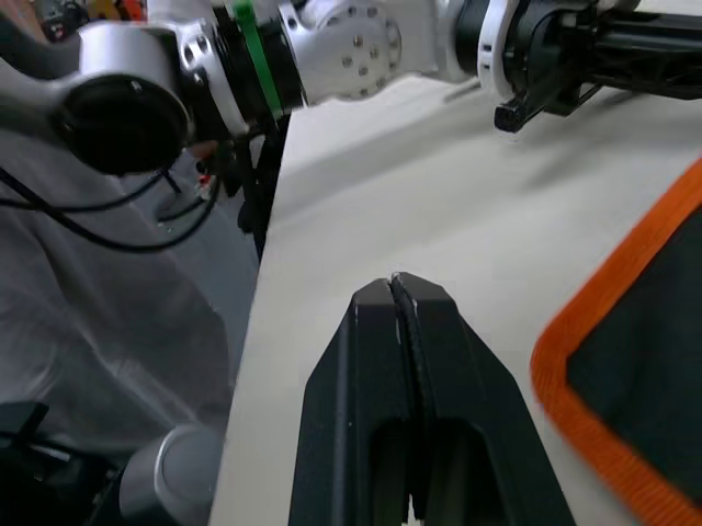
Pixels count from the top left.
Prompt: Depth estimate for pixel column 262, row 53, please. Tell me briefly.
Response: 9.3 inches from the camera.

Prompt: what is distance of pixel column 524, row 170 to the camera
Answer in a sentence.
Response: That's 9.2 inches.

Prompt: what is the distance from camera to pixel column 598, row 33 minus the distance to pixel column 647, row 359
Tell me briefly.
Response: by 2.8 inches

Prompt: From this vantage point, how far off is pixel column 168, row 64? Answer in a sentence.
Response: That's 9.3 inches.

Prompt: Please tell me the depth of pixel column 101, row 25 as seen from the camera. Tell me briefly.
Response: About 9.2 inches.

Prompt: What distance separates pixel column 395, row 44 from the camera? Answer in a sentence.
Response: It's about 9.6 inches away.

